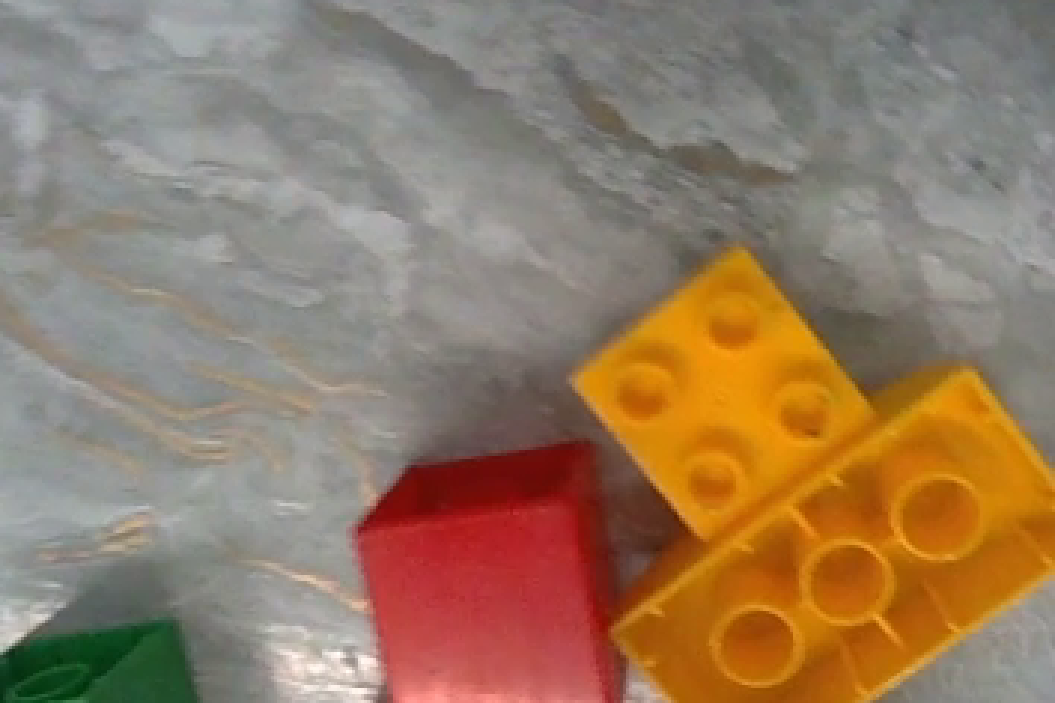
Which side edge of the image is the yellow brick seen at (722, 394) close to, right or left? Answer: Right.
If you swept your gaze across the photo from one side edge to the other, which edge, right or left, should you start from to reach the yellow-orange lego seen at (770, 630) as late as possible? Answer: Left.
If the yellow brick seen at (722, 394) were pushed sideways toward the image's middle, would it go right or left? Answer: Left.
